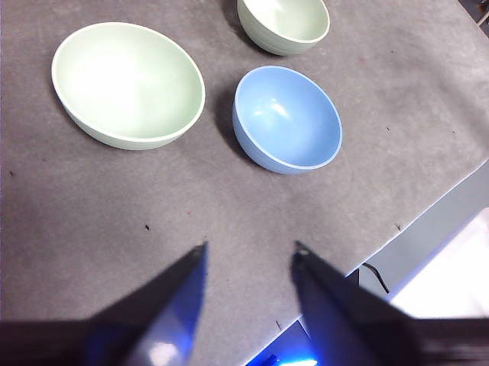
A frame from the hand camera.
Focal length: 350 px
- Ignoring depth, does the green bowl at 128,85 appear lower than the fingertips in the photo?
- No.
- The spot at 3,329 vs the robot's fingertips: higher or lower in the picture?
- Lower.
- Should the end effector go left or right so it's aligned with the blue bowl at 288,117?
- Right.
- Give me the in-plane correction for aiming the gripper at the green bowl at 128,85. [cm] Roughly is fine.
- 13 centimeters to the left, 4 centimeters up.
